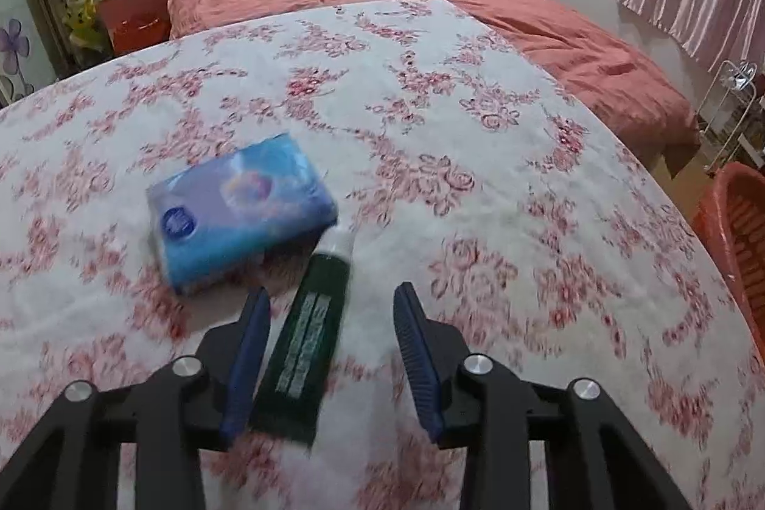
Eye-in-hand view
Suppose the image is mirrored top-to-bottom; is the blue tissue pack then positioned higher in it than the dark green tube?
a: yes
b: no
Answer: b
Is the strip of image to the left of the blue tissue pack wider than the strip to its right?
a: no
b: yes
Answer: a
